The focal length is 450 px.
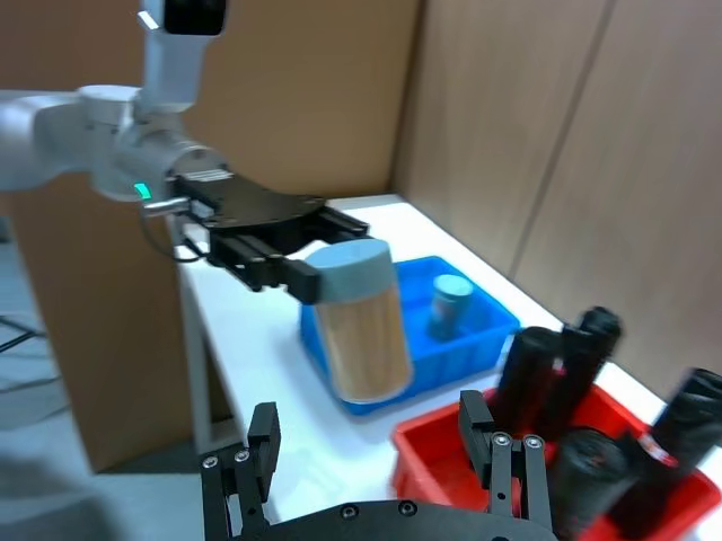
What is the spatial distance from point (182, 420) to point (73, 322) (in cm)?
39.4

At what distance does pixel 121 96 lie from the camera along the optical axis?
34.5cm

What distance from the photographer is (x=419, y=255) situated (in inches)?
31.63

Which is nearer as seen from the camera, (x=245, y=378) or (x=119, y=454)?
(x=245, y=378)

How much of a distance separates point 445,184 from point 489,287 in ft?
0.79

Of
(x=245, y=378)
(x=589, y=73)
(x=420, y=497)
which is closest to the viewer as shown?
(x=420, y=497)

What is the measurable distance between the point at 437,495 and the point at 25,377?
133.8 centimetres

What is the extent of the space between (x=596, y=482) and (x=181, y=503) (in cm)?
97.9

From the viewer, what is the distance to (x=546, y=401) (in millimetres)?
467

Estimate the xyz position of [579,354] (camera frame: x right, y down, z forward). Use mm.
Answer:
(212, 80, 425)

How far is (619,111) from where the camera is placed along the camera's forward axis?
56.0cm

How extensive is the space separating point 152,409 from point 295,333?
2.021 feet

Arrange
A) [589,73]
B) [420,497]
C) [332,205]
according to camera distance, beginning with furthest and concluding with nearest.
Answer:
[332,205]
[589,73]
[420,497]

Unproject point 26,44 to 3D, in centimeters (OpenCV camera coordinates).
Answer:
(-44.1, -30.1, 58.5)

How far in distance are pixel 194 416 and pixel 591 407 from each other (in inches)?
35.68

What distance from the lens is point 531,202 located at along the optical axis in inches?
27.60

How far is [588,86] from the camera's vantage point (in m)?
0.59

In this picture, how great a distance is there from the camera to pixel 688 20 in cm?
48.2

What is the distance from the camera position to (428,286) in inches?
26.46

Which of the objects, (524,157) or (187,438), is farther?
(187,438)

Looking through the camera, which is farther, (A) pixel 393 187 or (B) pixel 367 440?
(A) pixel 393 187

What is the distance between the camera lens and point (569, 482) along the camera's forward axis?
0.28 metres

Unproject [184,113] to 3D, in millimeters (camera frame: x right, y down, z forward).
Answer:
(-290, -263, 733)
